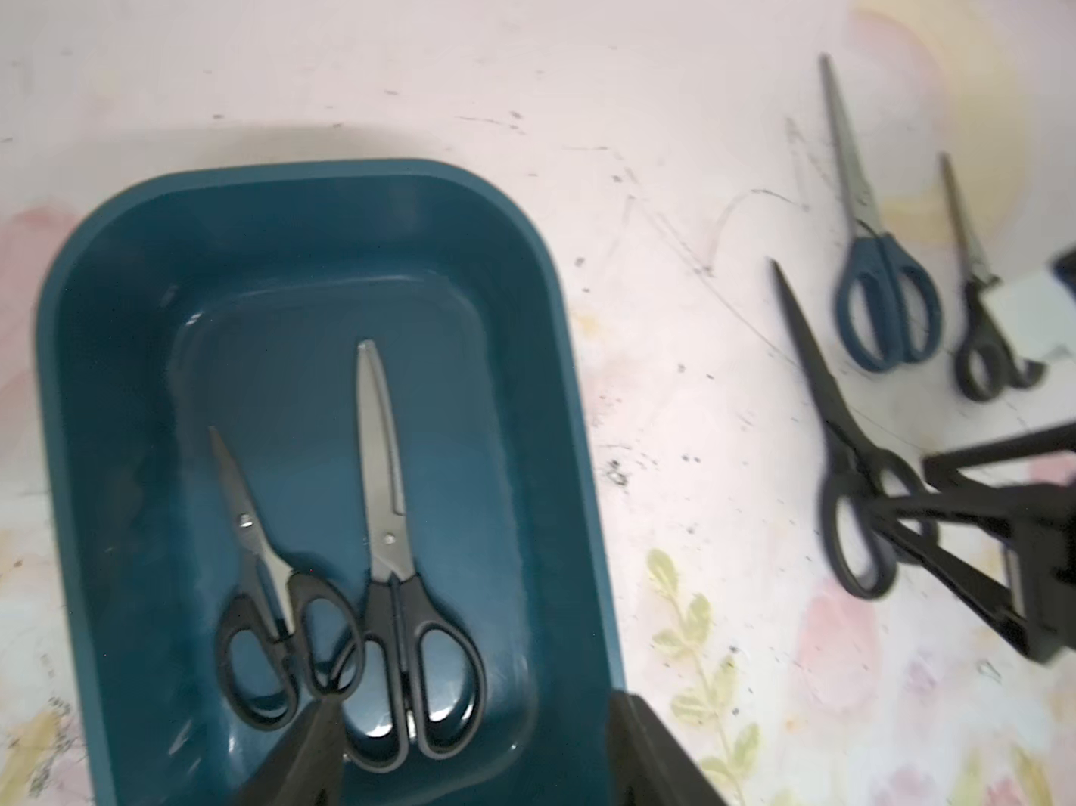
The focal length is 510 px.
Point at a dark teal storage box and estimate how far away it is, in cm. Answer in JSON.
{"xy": [553, 390], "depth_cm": 18.9}
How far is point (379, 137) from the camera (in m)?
0.23
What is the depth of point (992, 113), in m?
0.30
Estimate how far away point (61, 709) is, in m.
0.20
